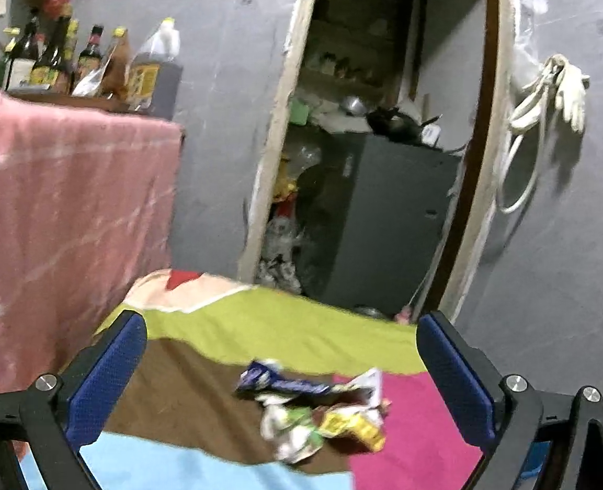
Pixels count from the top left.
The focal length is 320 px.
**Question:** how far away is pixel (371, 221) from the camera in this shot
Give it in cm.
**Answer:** Approximately 127 cm.

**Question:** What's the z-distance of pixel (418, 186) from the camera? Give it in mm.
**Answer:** 1269 mm or so.

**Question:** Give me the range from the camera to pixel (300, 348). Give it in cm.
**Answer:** The depth is 39 cm.

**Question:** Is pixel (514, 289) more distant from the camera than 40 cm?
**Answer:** Yes

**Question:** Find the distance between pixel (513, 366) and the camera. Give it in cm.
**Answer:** The depth is 80 cm.

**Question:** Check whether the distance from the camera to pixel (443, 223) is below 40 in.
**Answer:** No

